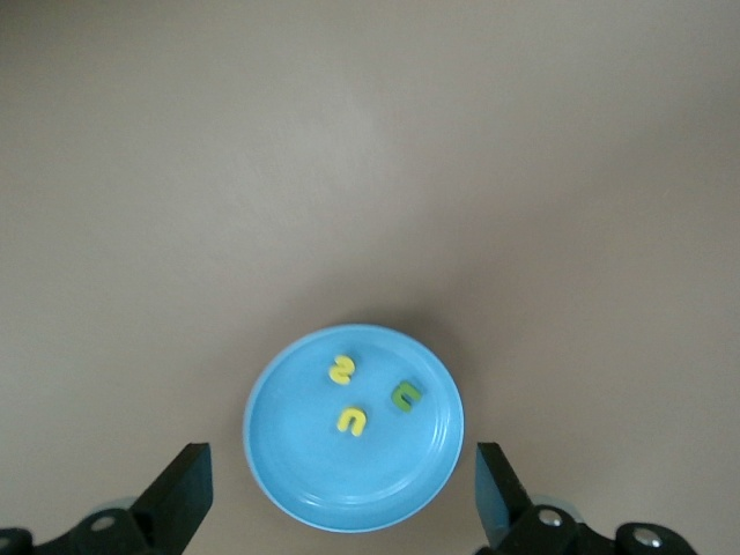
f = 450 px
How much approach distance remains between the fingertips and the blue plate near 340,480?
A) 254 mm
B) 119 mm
A
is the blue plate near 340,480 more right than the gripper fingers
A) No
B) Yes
A
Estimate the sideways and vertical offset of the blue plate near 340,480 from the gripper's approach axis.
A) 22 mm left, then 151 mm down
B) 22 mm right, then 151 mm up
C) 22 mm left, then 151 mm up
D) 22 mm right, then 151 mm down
A
